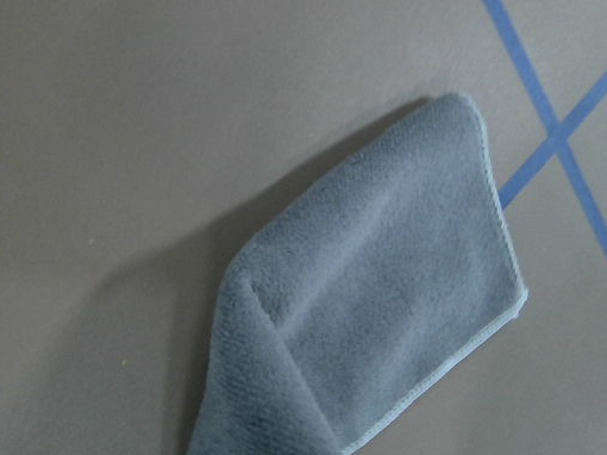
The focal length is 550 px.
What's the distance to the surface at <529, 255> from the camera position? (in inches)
Approximately 11.6in
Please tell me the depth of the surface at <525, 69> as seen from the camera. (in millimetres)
Approximately 280mm
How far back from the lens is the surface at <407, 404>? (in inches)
Approximately 10.4in
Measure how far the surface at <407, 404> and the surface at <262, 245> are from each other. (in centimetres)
Approximately 11.4cm
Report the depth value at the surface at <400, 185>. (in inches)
Approximately 9.4in
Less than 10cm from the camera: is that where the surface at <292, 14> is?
No
